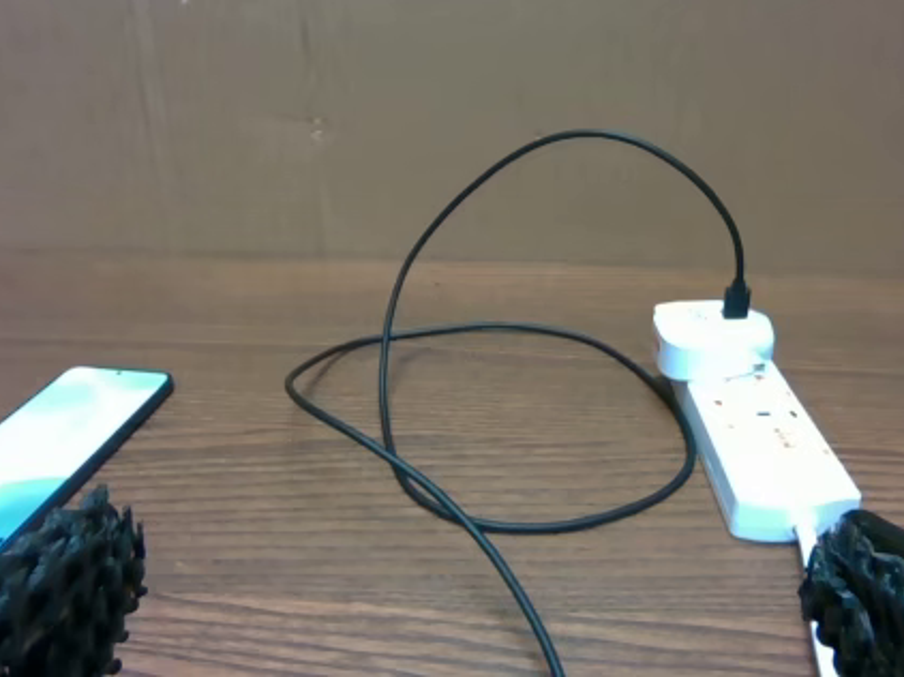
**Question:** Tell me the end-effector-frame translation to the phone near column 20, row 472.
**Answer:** Left: 9.9 inches / down: 6.6 inches / forward: 8.5 inches.

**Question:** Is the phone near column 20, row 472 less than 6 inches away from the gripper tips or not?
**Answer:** No.

